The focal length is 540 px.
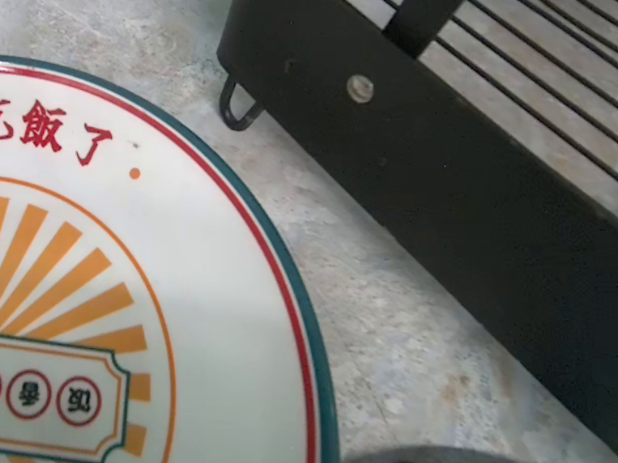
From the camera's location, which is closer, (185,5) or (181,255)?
(181,255)

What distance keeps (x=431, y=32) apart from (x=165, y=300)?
104 millimetres

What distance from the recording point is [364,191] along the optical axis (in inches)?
7.58

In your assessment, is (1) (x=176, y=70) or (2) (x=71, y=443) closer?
(2) (x=71, y=443)

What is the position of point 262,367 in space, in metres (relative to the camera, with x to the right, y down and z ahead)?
(-0.014, 0.035, 0.161)

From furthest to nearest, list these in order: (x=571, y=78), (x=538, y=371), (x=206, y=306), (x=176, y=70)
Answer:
1. (x=571, y=78)
2. (x=176, y=70)
3. (x=538, y=371)
4. (x=206, y=306)

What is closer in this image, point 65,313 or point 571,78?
point 65,313

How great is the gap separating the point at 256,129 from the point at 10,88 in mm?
98

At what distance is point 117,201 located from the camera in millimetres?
174

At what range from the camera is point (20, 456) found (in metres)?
0.134

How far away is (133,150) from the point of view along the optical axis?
0.178 m

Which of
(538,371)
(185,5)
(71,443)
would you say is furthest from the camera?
(185,5)

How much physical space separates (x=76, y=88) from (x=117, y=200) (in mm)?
40

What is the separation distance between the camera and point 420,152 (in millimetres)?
174

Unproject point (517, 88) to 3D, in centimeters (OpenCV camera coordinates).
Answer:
(8.4, -5.9, 27.6)

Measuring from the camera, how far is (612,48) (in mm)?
298

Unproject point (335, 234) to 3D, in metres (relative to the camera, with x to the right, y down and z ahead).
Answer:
(0.007, 0.001, 0.213)

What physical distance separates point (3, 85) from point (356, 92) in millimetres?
116

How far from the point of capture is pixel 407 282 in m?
0.215

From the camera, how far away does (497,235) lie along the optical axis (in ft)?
0.577

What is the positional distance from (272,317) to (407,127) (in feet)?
0.209

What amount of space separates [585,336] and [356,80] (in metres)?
0.085

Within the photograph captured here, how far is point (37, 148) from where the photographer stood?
169mm
